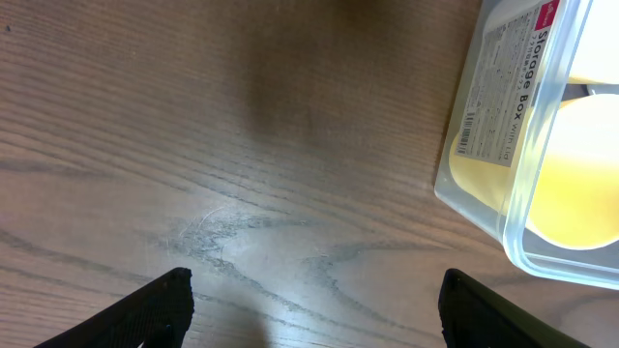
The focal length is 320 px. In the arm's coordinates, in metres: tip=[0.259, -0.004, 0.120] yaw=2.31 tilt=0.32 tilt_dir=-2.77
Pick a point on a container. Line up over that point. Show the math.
Container: at (527, 177)
Spot straight below the gripper: (294, 195)
Offset right in the image ≈ 0.097 m
Offset up in the image ≈ 0.028 m
Image right, in the arm's axes = (cos(yaw), sin(yaw)) = (cos(2.31), sin(2.31)) = (-0.674, 0.739)
Image up, in the arm's axes = (-sin(yaw), cos(yaw)) = (-0.739, -0.674)
Move = offset right × image right + offset up × image up = 0.097 × (-0.674, 0.739) + 0.028 × (-0.739, -0.674) = (-0.086, 0.053) m
Target = tip + move = (0.259, -0.004) + (-0.086, 0.053) = (0.173, 0.049) m
Distance to move = √((-0.086)² + 0.053²) = 0.101 m
Lined up before moving (within 0.02 m)? 0.101 ≥ 0.02, so no
